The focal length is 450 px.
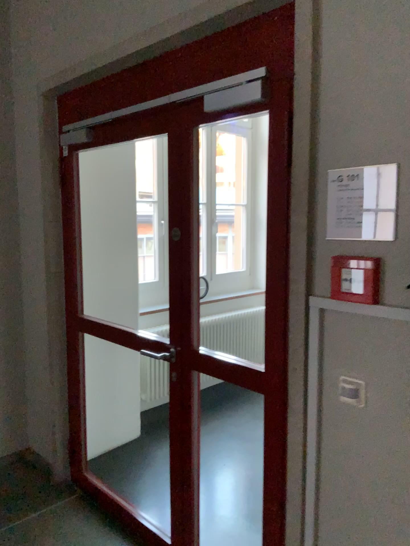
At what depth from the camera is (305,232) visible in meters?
1.44

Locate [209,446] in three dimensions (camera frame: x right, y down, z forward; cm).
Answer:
(4, 130, 328)

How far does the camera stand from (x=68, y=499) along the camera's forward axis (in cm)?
272

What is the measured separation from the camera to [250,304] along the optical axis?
4711 millimetres

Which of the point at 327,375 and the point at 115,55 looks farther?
the point at 115,55

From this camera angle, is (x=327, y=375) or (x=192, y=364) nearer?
(x=327, y=375)

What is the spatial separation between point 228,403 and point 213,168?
2.35 meters

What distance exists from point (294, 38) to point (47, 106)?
1706 millimetres

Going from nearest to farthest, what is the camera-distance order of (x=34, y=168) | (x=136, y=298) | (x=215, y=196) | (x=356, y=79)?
(x=356, y=79)
(x=34, y=168)
(x=136, y=298)
(x=215, y=196)

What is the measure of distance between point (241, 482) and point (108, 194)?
209 centimetres

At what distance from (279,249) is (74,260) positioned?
1.51 metres

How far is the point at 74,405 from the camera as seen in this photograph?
278 cm

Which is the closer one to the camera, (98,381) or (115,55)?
(115,55)

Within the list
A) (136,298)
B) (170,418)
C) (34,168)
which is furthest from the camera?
(136,298)

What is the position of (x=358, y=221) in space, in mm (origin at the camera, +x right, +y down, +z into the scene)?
(457, -134, 1336)

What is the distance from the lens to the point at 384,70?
125cm

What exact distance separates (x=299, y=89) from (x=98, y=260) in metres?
2.06

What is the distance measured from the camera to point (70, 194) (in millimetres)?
2734

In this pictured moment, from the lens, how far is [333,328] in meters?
1.43

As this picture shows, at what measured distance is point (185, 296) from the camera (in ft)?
6.49

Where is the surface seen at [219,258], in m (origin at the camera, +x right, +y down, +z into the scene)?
(0.17, -0.10, 4.88)

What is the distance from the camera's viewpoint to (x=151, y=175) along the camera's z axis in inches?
166

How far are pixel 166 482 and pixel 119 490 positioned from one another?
0.95 ft
